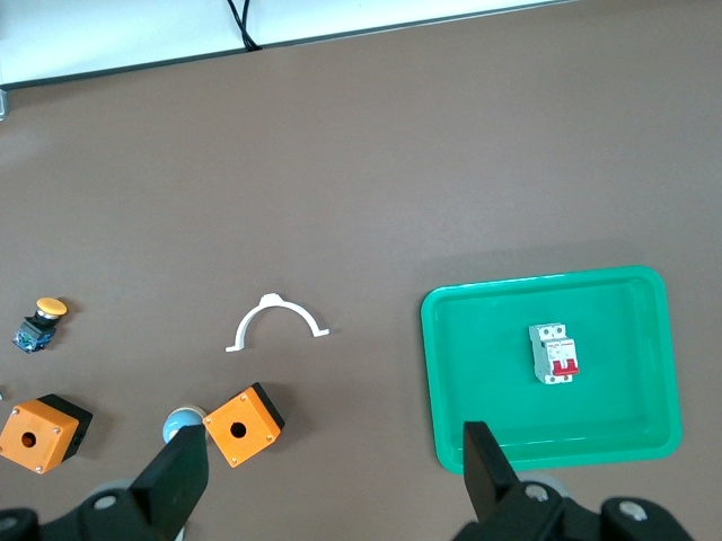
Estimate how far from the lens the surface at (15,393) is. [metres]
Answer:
Approx. 0.667 metres
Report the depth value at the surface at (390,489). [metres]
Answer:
Approx. 0.635 metres
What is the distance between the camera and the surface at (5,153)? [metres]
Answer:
Approx. 0.670 metres
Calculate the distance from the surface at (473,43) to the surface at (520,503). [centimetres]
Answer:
Approx. 66.5 centimetres
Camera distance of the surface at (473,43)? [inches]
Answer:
Approx. 24.7 inches
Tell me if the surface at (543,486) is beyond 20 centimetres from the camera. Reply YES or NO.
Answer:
NO
